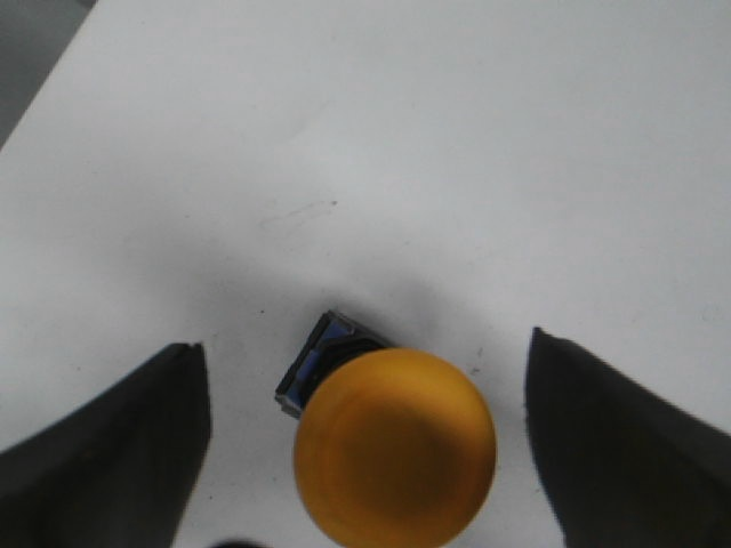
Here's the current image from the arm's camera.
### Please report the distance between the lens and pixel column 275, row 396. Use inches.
6.6 in.

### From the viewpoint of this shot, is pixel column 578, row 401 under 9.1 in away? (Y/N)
Y.

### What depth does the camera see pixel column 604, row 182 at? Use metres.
0.196 m.

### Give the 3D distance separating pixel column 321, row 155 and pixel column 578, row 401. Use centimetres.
11.3 cm.

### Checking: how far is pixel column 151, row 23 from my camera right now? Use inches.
6.9 in.

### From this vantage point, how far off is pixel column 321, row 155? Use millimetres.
181 mm.

